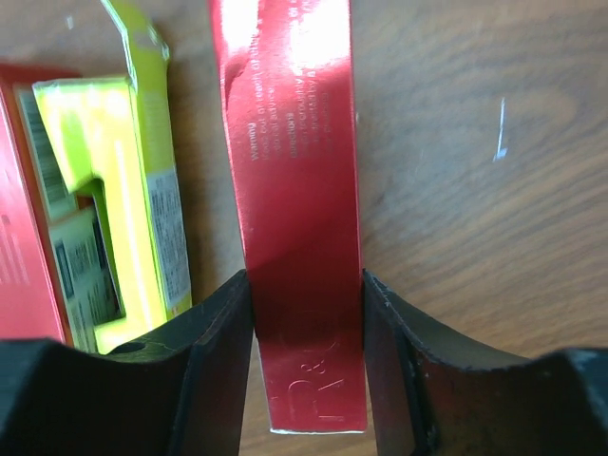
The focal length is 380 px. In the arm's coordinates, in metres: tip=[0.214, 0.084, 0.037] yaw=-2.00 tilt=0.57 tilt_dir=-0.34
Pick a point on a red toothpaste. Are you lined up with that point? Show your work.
Red toothpaste: at (283, 49)
Where the gripper would land: (308, 278)
Offset right in the image ≈ -0.006 m
Offset up in the image ≈ 0.080 m
Image right, in the arm's axes = (cos(yaw), sin(yaw)) = (cos(-2.00), sin(-2.00)) = (-0.416, -0.909)
Image up, in the arm's axes = (-sin(yaw), cos(yaw)) = (0.909, -0.416)
Move = offset right * image right + offset up * image up = -0.006 * (-0.416, -0.909) + 0.080 * (0.909, -0.416) = (0.075, -0.028) m
Goal = tip + move = (0.214, 0.084) + (0.075, -0.028) = (0.289, 0.056) m
Length of the move = sqrt(0.075^2 + (-0.028)^2) = 0.080 m
Lined up (within 0.02 m)? 0.080 >= 0.02, so no
